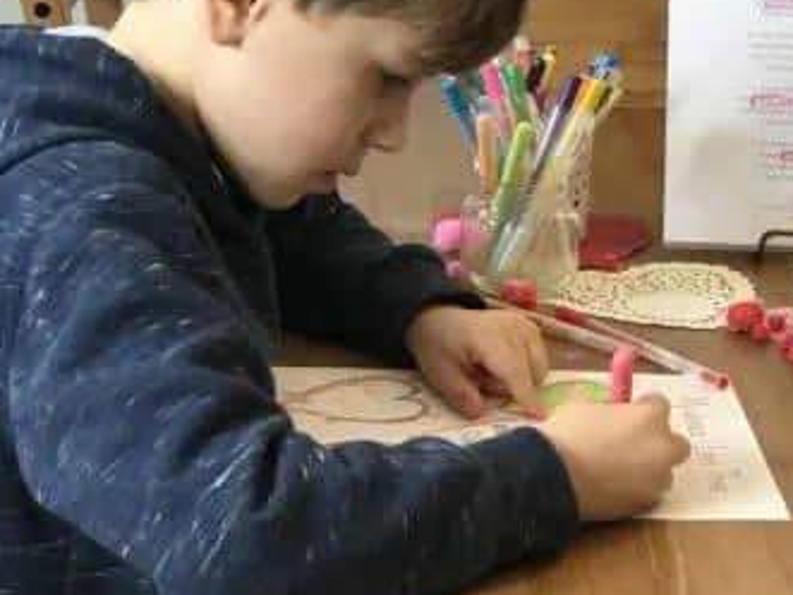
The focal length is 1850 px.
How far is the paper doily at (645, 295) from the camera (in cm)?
124.7
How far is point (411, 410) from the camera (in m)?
1.020
